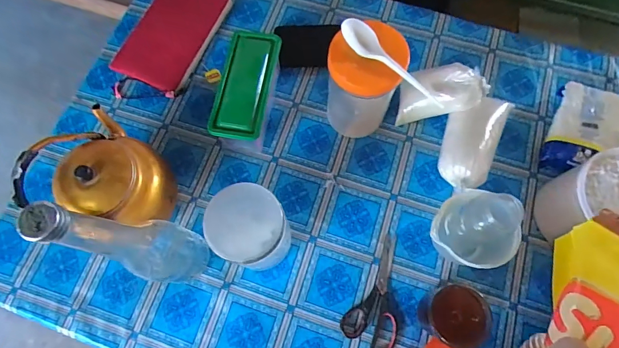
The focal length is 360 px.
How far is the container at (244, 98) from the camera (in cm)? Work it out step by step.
Edges: (257, 32), (232, 149)
True size ≈ 18.2 cm
Size in the image = √((257 − 232)² + (149 − 32)²) = 120 px
Depth = focal length × true size ÷ size in the image = 360 × 18.2 ÷ 120 = 54.6 cm
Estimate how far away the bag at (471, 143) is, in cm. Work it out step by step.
Edges: (490, 97), (456, 190)
True size ≈ 14.5 cm
Size in the image = √((490 − 456)² + (190 − 97)²) = 99 px
Depth = focal length × true size ÷ size in the image = 360 × 14.5 ÷ 99 = 52.7 cm
